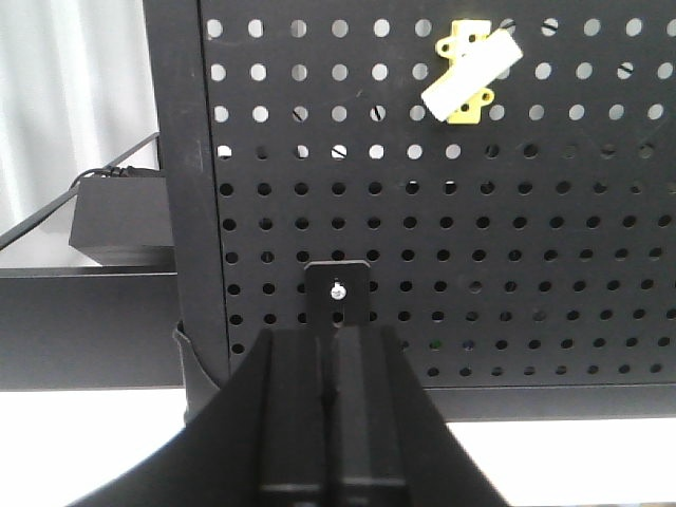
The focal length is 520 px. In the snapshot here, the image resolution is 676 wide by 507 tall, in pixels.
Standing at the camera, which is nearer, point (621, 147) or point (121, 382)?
point (621, 147)

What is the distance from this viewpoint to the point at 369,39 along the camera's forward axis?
0.653ft

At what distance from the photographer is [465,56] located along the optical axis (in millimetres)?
192

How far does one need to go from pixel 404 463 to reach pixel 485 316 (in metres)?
0.19

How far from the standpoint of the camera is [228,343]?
9.73 inches

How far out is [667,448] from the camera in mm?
257

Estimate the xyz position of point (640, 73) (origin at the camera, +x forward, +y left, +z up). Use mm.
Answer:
(205, -123, 62)

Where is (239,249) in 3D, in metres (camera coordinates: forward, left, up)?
(0.230, 0.038, -0.008)

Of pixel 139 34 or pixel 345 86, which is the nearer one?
pixel 345 86

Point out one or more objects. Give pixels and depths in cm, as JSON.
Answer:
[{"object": "screw", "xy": [336, 293], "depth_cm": 23.6}, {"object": "yellow knob", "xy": [472, 72], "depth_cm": 18.8}, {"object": "black box", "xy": [117, 222], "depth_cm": 27.9}]

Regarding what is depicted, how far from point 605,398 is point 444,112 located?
0.18 metres

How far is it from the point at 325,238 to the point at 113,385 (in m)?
0.16

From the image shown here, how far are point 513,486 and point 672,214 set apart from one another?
0.14 m

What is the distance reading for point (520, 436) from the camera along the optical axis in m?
0.26

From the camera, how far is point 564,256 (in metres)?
0.23

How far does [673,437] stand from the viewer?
0.26 meters

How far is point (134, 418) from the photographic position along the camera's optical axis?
278 mm

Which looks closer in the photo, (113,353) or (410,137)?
(410,137)
